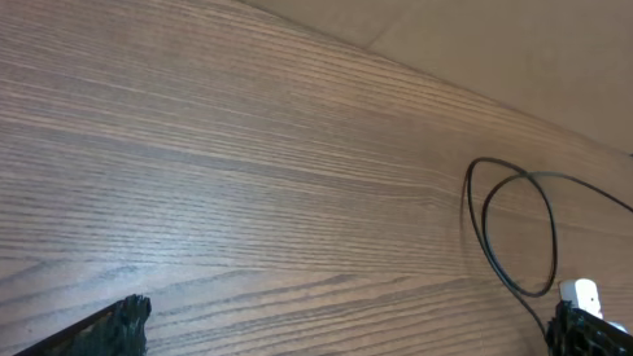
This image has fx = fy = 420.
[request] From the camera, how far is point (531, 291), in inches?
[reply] 20.7
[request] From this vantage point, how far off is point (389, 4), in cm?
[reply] 42.0
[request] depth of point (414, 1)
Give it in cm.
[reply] 41.5
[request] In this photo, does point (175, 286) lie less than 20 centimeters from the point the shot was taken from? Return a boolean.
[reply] false
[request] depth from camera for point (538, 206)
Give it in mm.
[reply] 586
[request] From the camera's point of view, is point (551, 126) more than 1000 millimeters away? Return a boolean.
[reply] false
